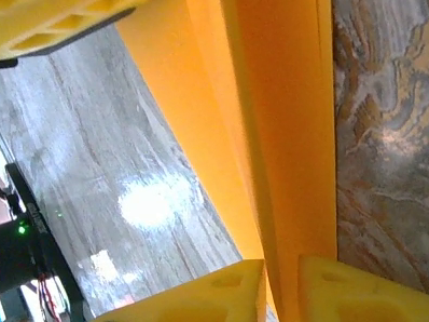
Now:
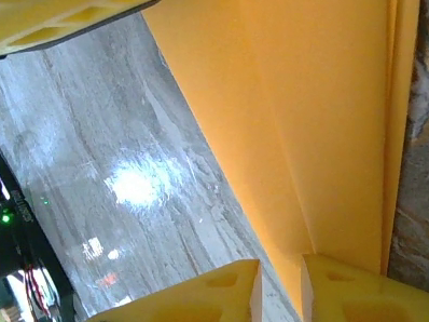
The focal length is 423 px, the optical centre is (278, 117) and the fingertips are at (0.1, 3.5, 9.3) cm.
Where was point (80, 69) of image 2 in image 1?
[86, 83]
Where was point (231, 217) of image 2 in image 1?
[218, 221]
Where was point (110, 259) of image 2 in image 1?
[117, 268]
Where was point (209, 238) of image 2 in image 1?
[201, 242]
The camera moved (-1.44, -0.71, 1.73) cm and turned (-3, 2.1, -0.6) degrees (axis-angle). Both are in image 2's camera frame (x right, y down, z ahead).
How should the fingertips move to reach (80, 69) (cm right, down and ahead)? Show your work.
In image 1: (86, 83)
Lens distortion: small
With the camera's turn undone = (86, 83) rotated by (3, -2.1, 0.6) degrees = (66, 58)
Parallax in x = 66 - 80 = -14 px
Pixels from centre = 66 - 278 = -212 px
Depth = (focal length * move right - pixels from centre * move ahead) / parallax = (423 * (-1.44) - (-212) * 1.73) / (-14) = (-609.12 - (-366.76)) / (-14) = -242.36 / (-14) = 17.3 cm
Right of the camera = (x - centre x) * depth / focal length = (80 - 278) * 17.3 / 423 = -8.1 cm
Down from the camera = (y - centre y) * depth / focal length = (69 - 117) * 17.3 / 423 = -2.0 cm
From the fingertips = (right, down, depth) - fingertips = (-8.1, -2.0, 17.3) - (0.1, 3.5, 9.3) = (-8.2, -5.5, 8.0) cm
Between the fingers? no
